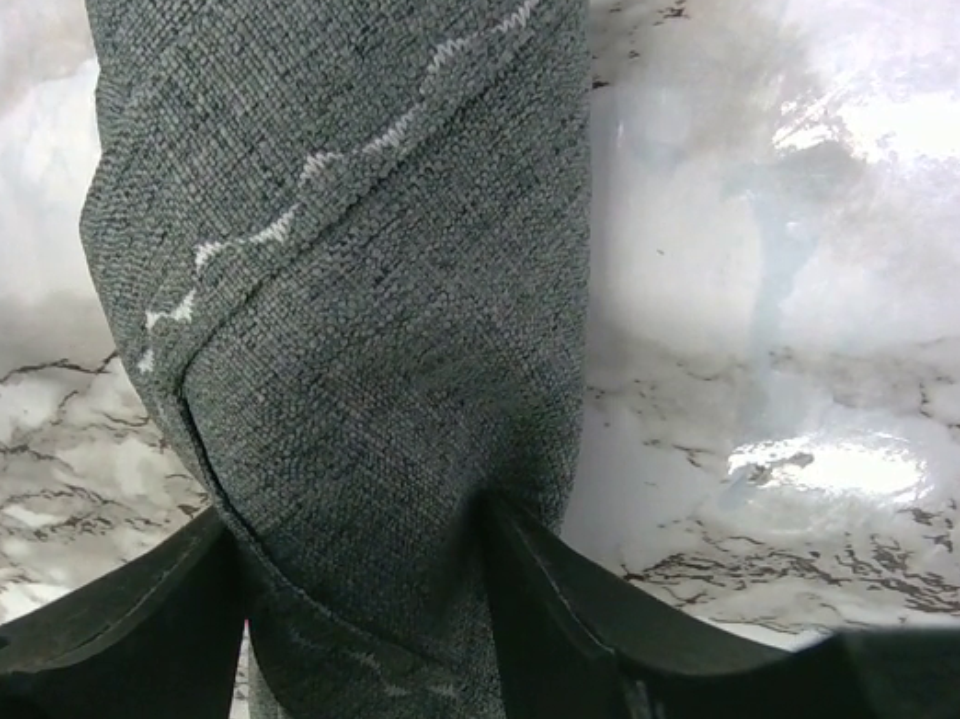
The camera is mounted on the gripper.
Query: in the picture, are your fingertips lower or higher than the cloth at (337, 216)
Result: Lower.
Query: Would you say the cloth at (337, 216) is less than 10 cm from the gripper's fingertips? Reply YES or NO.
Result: YES.
